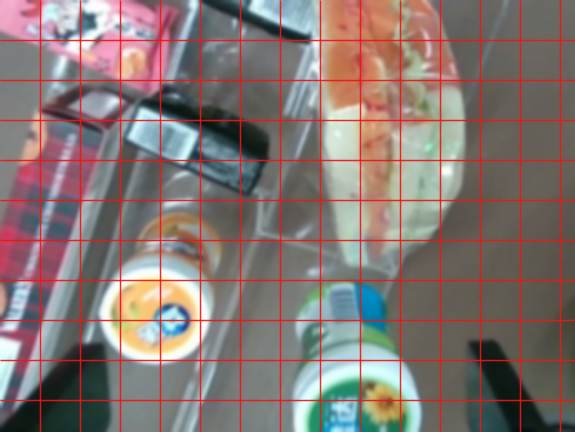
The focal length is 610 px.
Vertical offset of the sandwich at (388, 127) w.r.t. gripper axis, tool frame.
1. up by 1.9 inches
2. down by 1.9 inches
1.

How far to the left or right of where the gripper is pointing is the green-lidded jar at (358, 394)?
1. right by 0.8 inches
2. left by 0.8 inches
1.

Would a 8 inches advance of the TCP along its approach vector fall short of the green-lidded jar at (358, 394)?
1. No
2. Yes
1.

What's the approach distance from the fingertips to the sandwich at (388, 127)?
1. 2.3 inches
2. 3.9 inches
1.

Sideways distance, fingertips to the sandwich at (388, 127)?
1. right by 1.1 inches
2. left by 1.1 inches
1.

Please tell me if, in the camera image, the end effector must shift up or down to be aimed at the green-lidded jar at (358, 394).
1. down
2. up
1.

